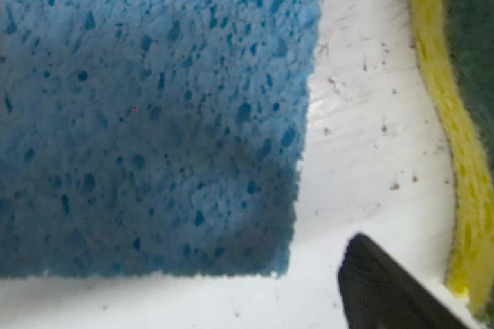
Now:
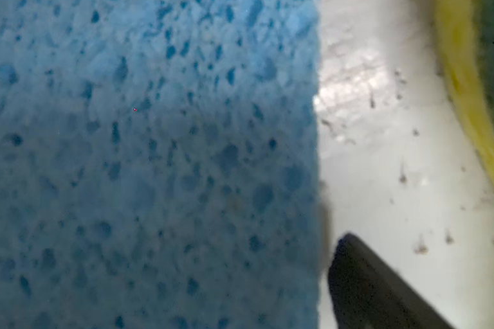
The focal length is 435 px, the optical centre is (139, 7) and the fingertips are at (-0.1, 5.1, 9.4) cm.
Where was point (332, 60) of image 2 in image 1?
[338, 30]
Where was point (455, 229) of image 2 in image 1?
[419, 170]
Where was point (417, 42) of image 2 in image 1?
[398, 21]
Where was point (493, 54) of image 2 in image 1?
[457, 22]
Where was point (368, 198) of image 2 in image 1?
[359, 144]
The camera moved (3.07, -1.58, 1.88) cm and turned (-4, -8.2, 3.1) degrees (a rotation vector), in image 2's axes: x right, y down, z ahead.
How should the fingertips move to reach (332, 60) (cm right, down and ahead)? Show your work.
Same point in image 1: (338, 30)
Lens distortion: small
Corrected for the turn = (338, 30) rotated by (4, 8.2, -3.1) degrees = (419, -13)
Shift in x = 419 − 332 = 87 px
Pixels from centre = 419 − 139 = 280 px
Depth = (focal length × move right − pixels from centre × move ahead) ÷ shift = (435 × 3.07 − 280 × 1.88) ÷ 87 = (1335.45 − 526.4) ÷ 87 = 809.05 ÷ 87 = 9.3 cm
Right of the camera = (x − centre x) × depth ÷ focal length = (332 − 139) × 9.3 ÷ 435 = 4.1 cm
Down from the camera = (y − centre y) × depth ÷ focal length = (60 − 7) × 9.3 ÷ 435 = 1.1 cm
Offset = (right, down, depth) − fingertips = (4.1, 1.1, 9.3) − (-0.1, 5.1, 9.4) = (4.2, -4.0, -0.1) cm
Is that point where the fingertips would close? no
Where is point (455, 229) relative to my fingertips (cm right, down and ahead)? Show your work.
Same point in image 1: (419, 170)
Lens distortion: small
Corrected for the turn = (419, 170) rotated by (4, 8.2, -3.1) degrees = (517, 134)
Shift in y = 134 − 229 = -95 px
Pixels from centre = 134 − 7 = 127 px
Depth = (focal length × move down − pixels from centre × move ahead) ÷ shift = (435 × (-1.58) − 127 × 1.88) ÷ (-95) = (-687.3 − 238.76) ÷ (-95) = -926.06 ÷ (-95) = 9.7 cm
Right of the camera ≈ 7.1 cm
Down from the camera ≈ 4.7 cm
Offset = (right, down, depth) − fingertips = (7.1, 4.7, 9.7) − (-0.1, 5.1, 9.4) = (7.2, -0.4, 0.3) cm
Is that point where the fingertips would close? no
